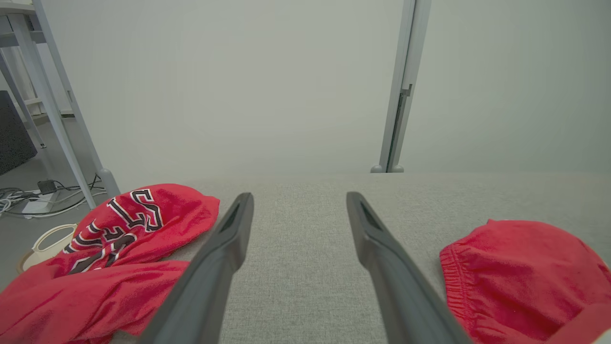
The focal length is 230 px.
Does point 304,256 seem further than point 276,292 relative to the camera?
Yes

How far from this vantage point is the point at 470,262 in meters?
0.217

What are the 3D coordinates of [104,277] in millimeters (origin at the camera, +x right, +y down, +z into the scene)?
(-165, 79, 185)

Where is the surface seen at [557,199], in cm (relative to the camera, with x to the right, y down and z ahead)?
(42.4, 2.9, 37.1)

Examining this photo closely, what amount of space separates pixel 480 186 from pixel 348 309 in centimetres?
35.9

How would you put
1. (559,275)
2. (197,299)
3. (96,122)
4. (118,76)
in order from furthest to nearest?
1. (96,122)
2. (118,76)
3. (559,275)
4. (197,299)

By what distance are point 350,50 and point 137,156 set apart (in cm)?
75.0

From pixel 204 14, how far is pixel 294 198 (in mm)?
555

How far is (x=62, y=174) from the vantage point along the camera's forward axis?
1407mm

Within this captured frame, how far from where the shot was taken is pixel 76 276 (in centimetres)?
18.4

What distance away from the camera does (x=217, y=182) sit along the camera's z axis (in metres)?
0.459

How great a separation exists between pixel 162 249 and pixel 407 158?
75.4cm

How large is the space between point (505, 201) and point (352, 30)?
0.538 metres

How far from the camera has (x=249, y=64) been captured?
25.45 inches

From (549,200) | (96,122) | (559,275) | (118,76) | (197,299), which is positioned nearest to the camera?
(197,299)

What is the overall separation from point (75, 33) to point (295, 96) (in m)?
0.621

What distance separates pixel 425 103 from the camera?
70.6 cm

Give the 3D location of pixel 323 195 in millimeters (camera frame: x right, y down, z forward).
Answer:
(30, 23, 391)

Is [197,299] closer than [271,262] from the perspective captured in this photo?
Yes

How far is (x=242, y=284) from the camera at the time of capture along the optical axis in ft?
0.781

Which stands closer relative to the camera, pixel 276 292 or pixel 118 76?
pixel 276 292

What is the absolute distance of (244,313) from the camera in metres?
0.213

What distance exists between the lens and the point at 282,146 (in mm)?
763
